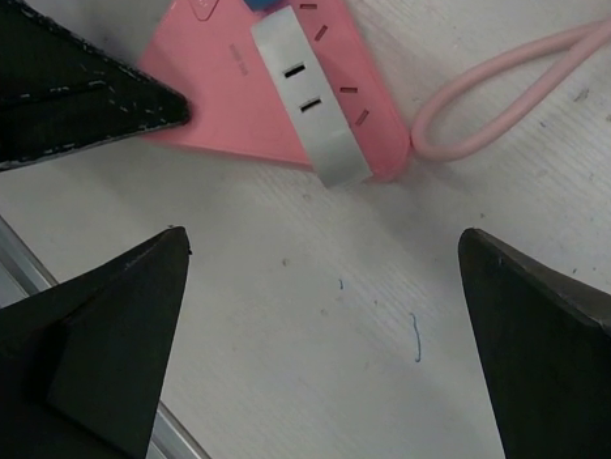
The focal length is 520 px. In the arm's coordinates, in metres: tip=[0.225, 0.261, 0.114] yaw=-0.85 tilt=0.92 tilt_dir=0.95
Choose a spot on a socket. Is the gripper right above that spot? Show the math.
Socket: at (203, 52)
Where the gripper would land: (388, 219)
Gap right in the image: about -0.074 m
Gap up in the image: about 0.076 m
Image right, in the arm's axes = (cos(yaw), sin(yaw)) = (cos(-0.85), sin(-0.85)) = (0.660, -0.751)
Image up, in the arm's axes = (-sin(yaw), cos(yaw)) = (0.751, 0.660)
Move = gap right * image right + gap up * image up = -0.074 * (0.660, -0.751) + 0.076 * (0.751, 0.660) = (0.008, 0.106) m
Goal = tip + move = (0.225, 0.261) + (0.008, 0.106) = (0.233, 0.367) m
Length of the move = sqrt(0.008^2 + 0.106^2) = 0.106 m
Lined up (within 0.02 m)? 0.106 >= 0.02, so no
